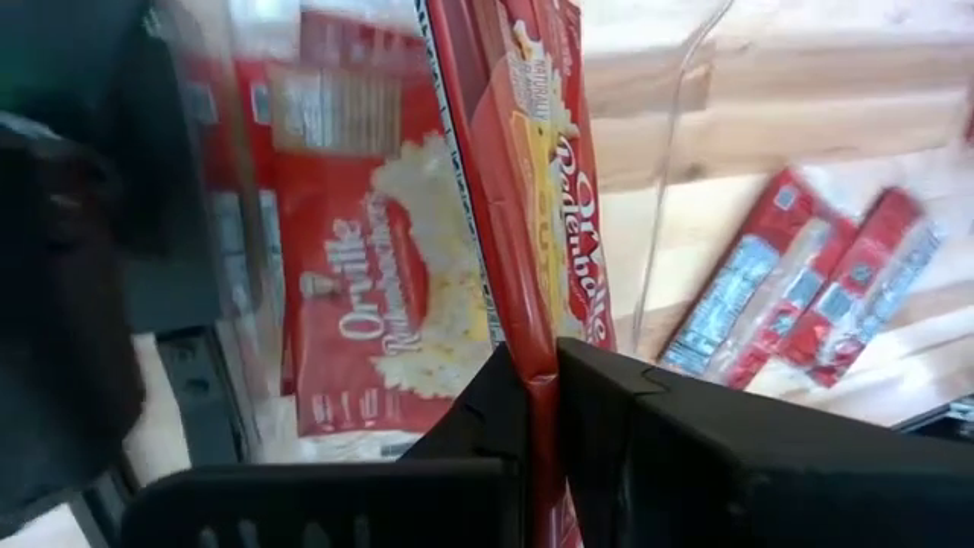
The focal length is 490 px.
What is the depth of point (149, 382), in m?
0.23
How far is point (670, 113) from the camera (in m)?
0.29
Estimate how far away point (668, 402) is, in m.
0.06
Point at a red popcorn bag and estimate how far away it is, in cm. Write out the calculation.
Pixel: (884, 261)
Endpoints: (808, 374), (920, 205)
Size in the image = √((920 - 808)² + (374 - 205)²) = 203 px
True size ≈ 17.3 cm
Distance = focal length · true size / size in the image = 490 · 17.3 / 203 = 41.8 cm
